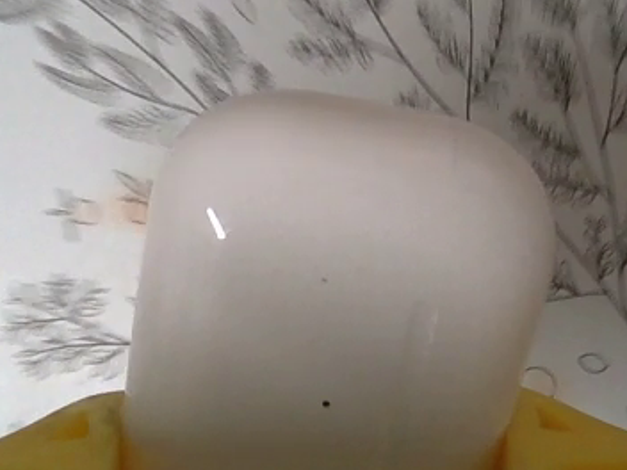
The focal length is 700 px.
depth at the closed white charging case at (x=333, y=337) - 0.07 m
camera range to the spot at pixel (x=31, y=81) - 0.15 m
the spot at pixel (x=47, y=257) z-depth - 0.16 m
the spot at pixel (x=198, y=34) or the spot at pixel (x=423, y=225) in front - the spot at pixel (x=423, y=225)
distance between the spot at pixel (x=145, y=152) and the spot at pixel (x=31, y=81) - 0.03 m
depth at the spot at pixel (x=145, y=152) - 0.15 m
